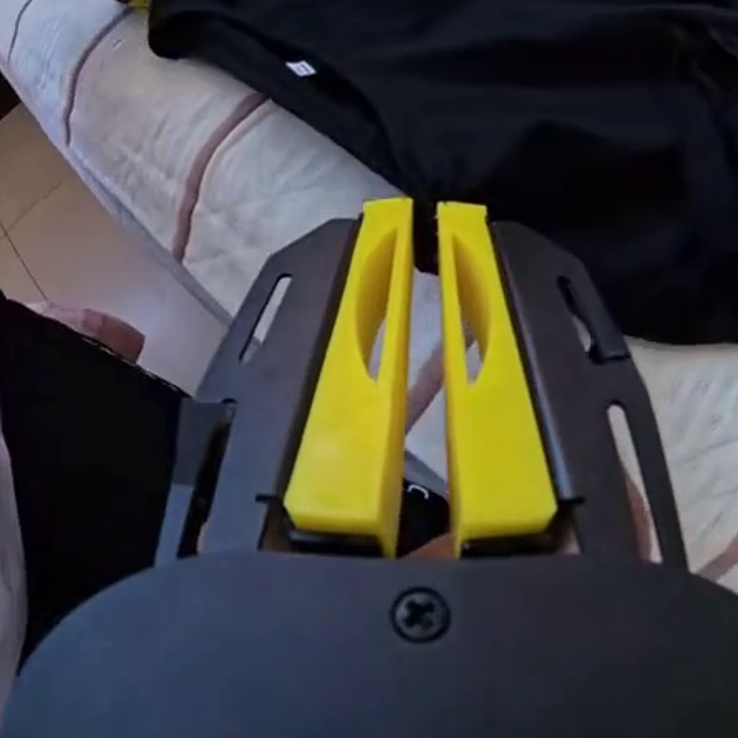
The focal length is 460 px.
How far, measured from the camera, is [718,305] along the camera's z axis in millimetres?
207

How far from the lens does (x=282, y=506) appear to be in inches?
2.77

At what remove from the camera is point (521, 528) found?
0.212 feet

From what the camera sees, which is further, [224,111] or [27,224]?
[27,224]

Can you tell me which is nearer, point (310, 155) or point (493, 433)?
point (493, 433)

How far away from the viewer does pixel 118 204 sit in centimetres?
35.7

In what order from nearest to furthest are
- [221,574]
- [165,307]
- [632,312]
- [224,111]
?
[221,574]
[632,312]
[224,111]
[165,307]

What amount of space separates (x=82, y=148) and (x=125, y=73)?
9.1 centimetres

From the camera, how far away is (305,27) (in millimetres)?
265

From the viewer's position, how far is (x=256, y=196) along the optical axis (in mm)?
271

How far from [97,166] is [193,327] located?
23.82 inches

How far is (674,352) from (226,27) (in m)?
0.35

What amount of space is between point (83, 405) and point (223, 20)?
0.902ft

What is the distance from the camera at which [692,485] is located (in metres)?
0.21

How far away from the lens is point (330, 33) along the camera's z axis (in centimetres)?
26.1

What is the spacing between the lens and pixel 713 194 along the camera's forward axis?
0.679ft

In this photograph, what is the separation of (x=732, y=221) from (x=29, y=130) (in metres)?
1.71

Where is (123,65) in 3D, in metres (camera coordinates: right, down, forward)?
(-0.213, -0.233, 0.302)

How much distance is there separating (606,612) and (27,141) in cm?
166.9

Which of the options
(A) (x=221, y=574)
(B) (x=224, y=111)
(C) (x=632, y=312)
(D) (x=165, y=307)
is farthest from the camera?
(D) (x=165, y=307)

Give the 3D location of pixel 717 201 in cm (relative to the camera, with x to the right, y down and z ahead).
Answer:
(20.0, -8.8, 20.6)

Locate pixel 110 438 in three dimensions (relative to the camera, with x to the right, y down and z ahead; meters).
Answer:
(-0.163, 0.049, 0.276)

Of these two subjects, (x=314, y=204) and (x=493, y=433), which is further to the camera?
(x=314, y=204)
